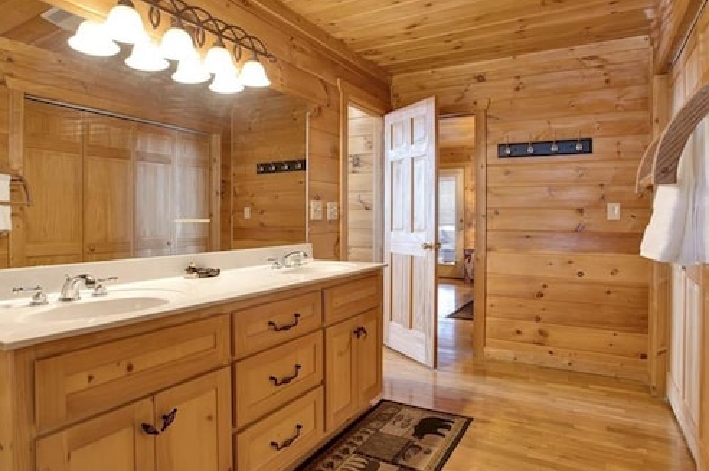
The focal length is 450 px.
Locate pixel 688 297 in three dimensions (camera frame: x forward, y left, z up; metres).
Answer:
(2.26, -1.68, -0.31)

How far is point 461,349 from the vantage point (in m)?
3.86

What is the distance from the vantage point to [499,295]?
11.7 ft

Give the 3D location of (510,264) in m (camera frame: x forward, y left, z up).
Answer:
(3.50, -1.22, -0.22)

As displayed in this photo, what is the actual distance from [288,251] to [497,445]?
1545 mm

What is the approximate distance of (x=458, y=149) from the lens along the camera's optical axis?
780 centimetres

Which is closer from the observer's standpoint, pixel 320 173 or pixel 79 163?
pixel 79 163

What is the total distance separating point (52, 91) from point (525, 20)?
258 centimetres

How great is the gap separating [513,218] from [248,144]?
6.89ft

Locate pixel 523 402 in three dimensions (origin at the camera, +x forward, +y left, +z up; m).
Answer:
(2.77, -1.03, -1.01)

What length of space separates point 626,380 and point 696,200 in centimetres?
258

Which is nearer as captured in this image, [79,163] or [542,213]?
[79,163]

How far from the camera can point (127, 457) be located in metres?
1.31

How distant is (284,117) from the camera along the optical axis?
271cm

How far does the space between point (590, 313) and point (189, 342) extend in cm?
287

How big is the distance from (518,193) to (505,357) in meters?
1.28

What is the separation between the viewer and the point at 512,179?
3.46 metres

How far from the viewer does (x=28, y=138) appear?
5.14 feet

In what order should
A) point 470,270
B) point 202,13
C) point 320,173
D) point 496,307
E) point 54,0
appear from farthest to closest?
point 470,270, point 496,307, point 320,173, point 202,13, point 54,0

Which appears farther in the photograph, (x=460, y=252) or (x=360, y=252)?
(x=460, y=252)

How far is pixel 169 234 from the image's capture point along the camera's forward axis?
6.80 feet

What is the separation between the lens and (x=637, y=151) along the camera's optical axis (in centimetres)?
307

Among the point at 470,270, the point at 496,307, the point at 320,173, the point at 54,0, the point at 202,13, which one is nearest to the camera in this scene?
the point at 54,0
